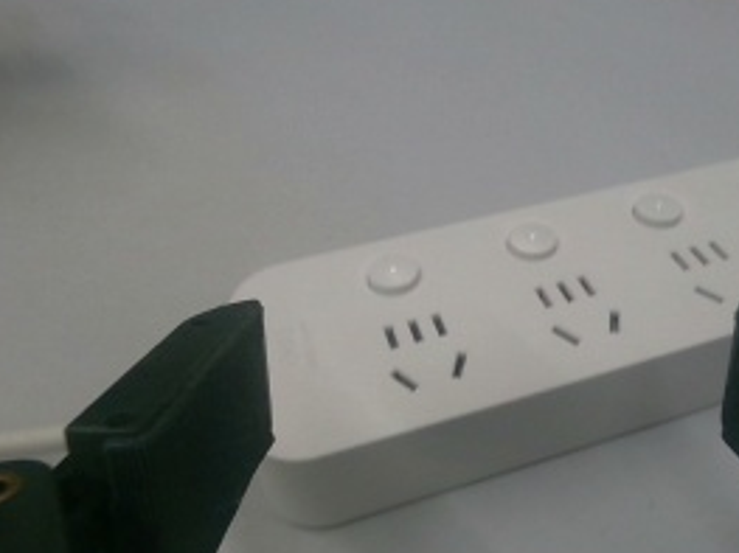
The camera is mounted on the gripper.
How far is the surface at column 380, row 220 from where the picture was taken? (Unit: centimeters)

24.3 cm

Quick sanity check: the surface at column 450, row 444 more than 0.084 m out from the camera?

yes

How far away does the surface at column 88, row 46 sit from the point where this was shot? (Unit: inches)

16.1 in

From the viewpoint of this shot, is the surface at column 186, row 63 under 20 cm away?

no

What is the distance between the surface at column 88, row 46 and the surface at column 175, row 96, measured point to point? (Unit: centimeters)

11.0 cm

